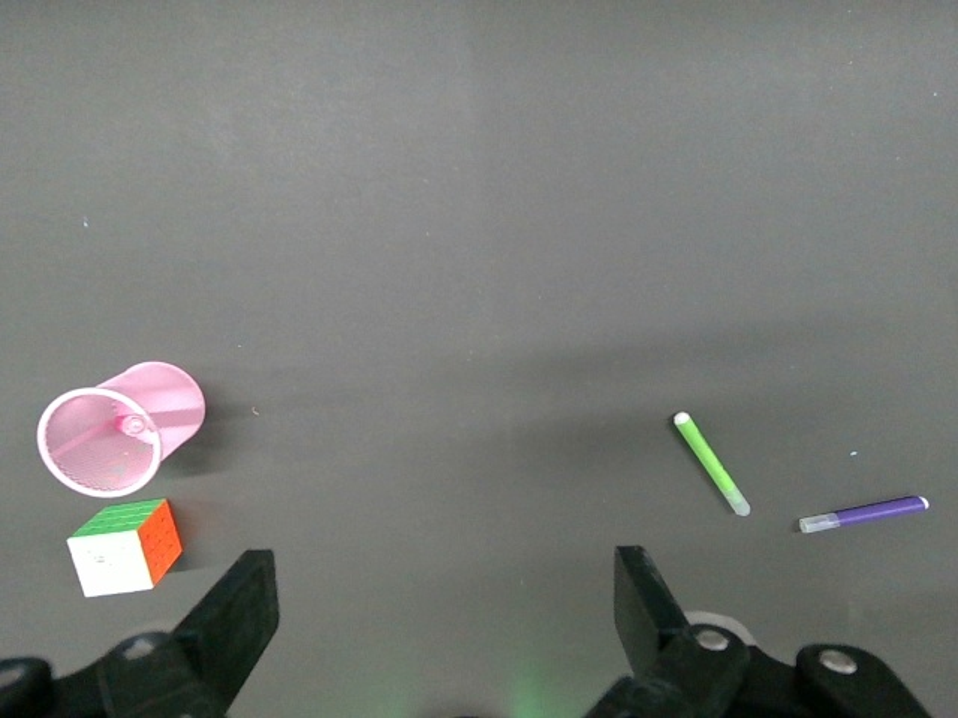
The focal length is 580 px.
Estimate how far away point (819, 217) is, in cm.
52.1
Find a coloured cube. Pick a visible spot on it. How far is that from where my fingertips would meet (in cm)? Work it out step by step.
Where the fingertips would meet: at (447, 584), depth ≈ 16.4 cm
Coloured cube: at (126, 546), depth ≈ 50.0 cm
Ahead = object depth - fingertip depth = 50.0 - 16.4 = 33.6 cm
Right of the fingertips ≈ -30.0 cm
Down from the fingertips ≈ 9.5 cm
Distance = √(ahead² + right² + down²) = √(33.6² + (-30.0)² + 9.5²) = 46.0 cm
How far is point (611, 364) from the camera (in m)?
0.546
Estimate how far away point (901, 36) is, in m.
0.486
